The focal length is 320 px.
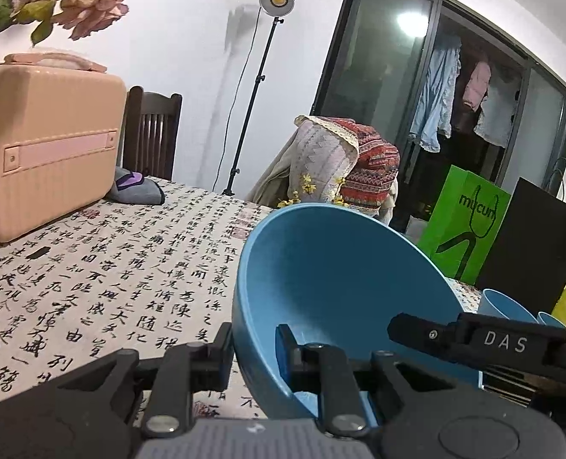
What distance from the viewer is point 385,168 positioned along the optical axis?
128.4cm

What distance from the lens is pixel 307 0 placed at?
5.614 ft

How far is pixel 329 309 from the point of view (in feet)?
0.691

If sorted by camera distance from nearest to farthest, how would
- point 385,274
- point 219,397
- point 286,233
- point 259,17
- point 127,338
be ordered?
point 286,233 → point 385,274 → point 219,397 → point 127,338 → point 259,17

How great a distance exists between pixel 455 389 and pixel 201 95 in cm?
173.6

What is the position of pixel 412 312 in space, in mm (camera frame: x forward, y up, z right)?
(196, -54, 87)

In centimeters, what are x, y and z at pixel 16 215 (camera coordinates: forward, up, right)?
(31.5, 2.6, -34.8)

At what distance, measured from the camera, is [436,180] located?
2.916m

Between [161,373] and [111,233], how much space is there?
1.457 feet

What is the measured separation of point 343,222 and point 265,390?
0.414ft

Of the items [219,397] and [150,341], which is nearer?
[219,397]

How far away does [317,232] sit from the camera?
19.8 cm

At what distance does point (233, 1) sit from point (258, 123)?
787 millimetres

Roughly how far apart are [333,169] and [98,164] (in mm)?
859

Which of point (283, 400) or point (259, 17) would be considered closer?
point (283, 400)

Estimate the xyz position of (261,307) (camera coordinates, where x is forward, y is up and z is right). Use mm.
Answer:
(179, -44, -12)

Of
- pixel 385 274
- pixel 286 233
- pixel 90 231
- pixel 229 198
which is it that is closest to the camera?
pixel 286 233

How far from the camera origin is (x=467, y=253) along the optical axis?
2.470 feet

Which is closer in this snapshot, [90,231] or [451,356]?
[451,356]

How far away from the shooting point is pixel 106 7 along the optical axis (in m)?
0.220

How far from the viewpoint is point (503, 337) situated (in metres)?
0.110

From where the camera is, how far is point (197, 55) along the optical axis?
4.244ft

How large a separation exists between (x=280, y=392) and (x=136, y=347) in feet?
0.743
